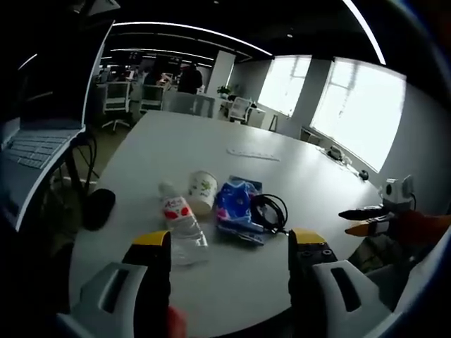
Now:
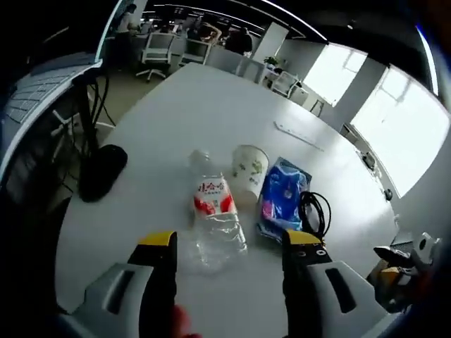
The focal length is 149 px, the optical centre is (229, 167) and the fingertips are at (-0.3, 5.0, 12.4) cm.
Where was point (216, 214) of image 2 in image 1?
[179, 218]
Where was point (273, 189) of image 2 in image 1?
[227, 199]
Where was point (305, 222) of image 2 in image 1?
[259, 218]
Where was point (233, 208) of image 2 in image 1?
[191, 213]
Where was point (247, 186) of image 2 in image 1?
[200, 199]
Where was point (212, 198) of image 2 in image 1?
[175, 209]
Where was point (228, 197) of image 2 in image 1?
[186, 207]
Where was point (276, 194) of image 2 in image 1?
[230, 203]
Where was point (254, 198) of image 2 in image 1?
[208, 207]
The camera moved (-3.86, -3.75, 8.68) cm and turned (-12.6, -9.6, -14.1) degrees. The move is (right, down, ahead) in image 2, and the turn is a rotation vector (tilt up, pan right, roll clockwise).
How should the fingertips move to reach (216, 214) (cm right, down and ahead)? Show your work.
Same point in image 1: (179, 218)
Lens distortion: small
Without the rotation = (179, 218) rotated by (12.6, 9.6, 14.1) degrees = (201, 173)
Disparity in y = 173 - 214 = -41 px
Pixels from centre = 173 - 167 = 6 px
Depth = (focal length * move down - pixels from centre * move ahead) / disparity = (149 * (-3.75) - 6 * 8.68) / (-41) = (-558.75 - 52.08) / (-41) = -610.83 / (-41) = 14.9 cm
Right of the camera = (x - centre x) * depth / focal length = (216 - 229) * 14.9 / 149 = -1.3 cm
Down from the camera = (y - centre y) * depth / focal length = (214 - 167) * 14.9 / 149 = 4.7 cm
Offset = (right, down, depth) - fingertips = (-1.3, 4.7, 14.9) - (-0.3, 5.0, 12.4) = (-1.0, -0.3, 2.5) cm
Would the fingertips close on that exact spot? no
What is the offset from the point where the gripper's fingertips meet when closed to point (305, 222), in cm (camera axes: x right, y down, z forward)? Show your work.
Same point in image 1: (259, 218)
Lens distortion: too large to triangulate
Depth by eye ≈ 23.4 cm
Right of the camera ≈ 13.8 cm
Down from the camera ≈ 10.0 cm
Offset = (right, down, depth) - fingertips = (13.8, 10.0, 23.4) - (-0.3, 5.0, 12.4) = (14.1, 5.0, 11.0) cm
Would the fingertips close on that exact spot? no
